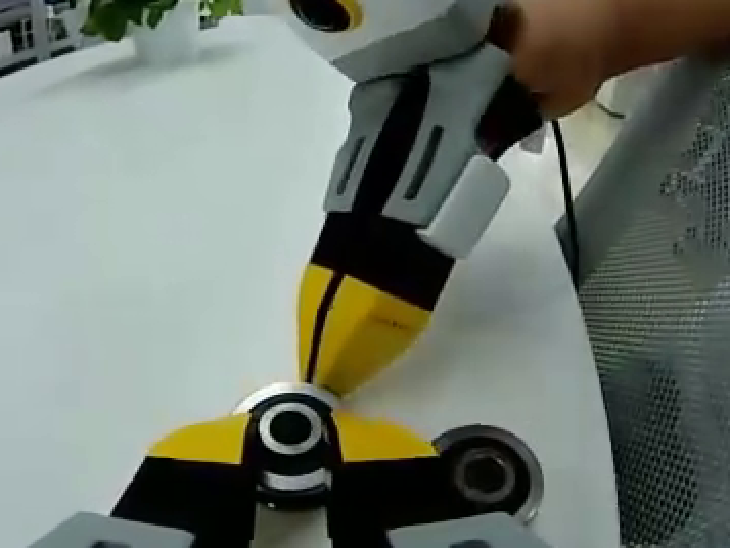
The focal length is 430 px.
Prompt: what is distance of pixel (356, 371) to the camera
A rough figure will do.
Response: Approximately 14cm

Prompt: Would pixel (283, 424) be more than 19cm from the camera in this shot? Reply YES or NO.
Response: NO

Prompt: Could you tell me how far apart pixel (538, 405) and pixel (493, 497) really are? A rough figure will do.
Response: Approximately 6cm

